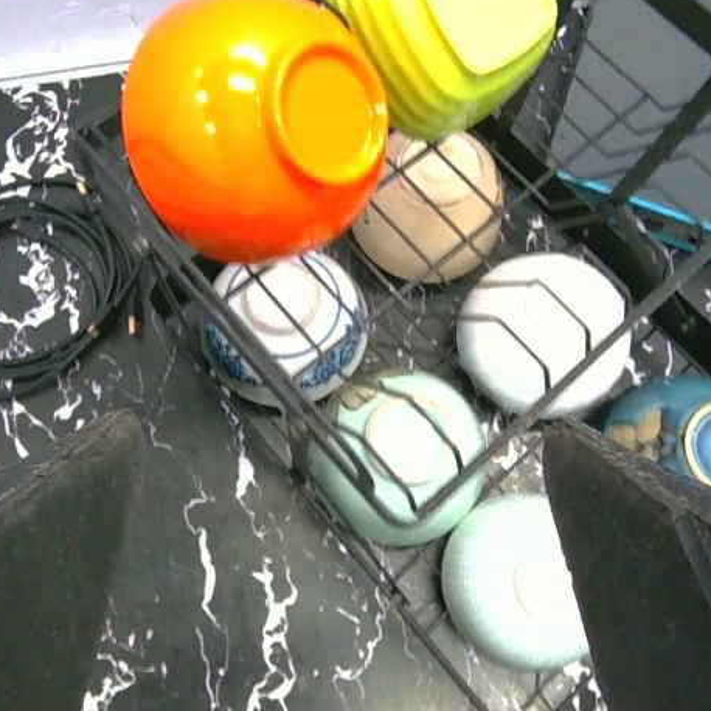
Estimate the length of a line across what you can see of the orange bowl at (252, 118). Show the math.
Physical span ≈ 9.8 cm
Opposite edges: (124, 143), (385, 103)
Span in the image = √((385 - 124)² + (143 - 103)²) = 264 px
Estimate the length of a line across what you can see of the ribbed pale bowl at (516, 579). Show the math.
Physical span ≈ 10.2 cm
Opposite edges: (481, 502), (534, 671)
Span in the image = √((534 - 481)² + (671 - 502)²) = 177 px
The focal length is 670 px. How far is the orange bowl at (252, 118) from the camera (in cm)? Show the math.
Depth = focal length × physical span / span in the image = 670 × 9.8 / 264 = 24.9 cm
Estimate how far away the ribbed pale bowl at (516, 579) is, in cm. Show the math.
Depth = focal length × physical span / span in the image = 670 × 10.2 / 177 = 38.6 cm
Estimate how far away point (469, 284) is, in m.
0.526
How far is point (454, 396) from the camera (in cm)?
43.0
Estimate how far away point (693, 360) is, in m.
0.511
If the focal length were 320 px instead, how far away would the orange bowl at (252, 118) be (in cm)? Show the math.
Depth = focal length × physical span / span in the image = 320 × 9.8 / 264 = 11.9 cm
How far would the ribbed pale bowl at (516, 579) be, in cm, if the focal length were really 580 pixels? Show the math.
Depth = focal length × physical span / span in the image = 580 × 10.2 / 177 = 33.4 cm
